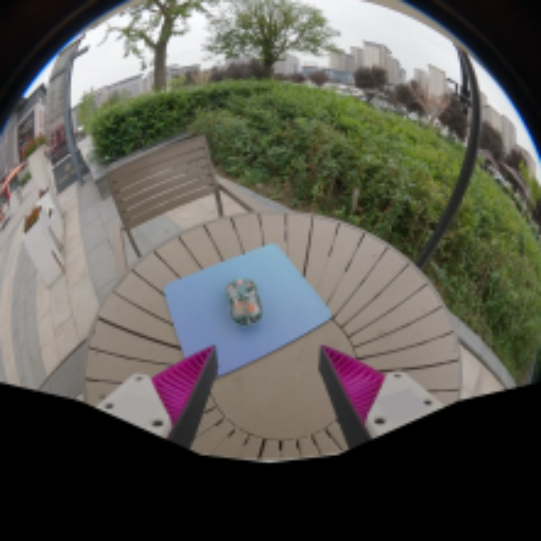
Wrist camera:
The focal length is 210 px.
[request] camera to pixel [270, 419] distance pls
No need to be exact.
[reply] That's 10 inches.
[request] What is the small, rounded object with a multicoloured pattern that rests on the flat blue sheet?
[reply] A computer mouse, it appears.
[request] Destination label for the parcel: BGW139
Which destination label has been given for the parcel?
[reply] The destination label for the parcel is BGW139.
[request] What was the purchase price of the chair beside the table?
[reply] The photo cannot show that.
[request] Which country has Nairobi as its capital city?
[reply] Kenya.
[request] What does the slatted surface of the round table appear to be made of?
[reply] Wood or wood-like slats.
